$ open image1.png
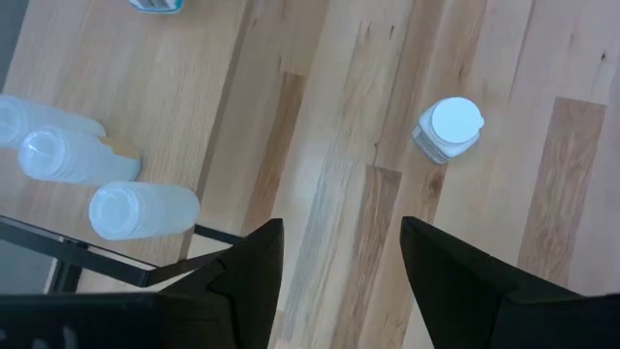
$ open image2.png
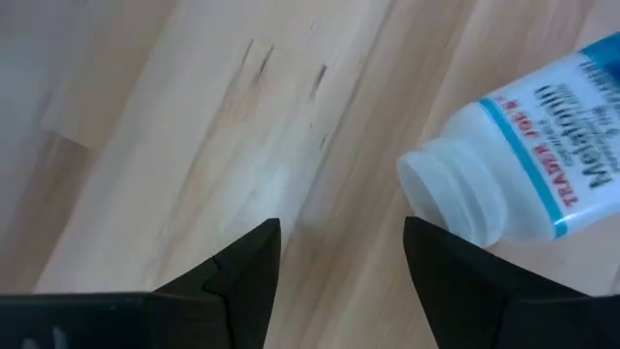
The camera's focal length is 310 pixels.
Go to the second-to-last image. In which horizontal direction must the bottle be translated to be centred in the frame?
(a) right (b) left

a

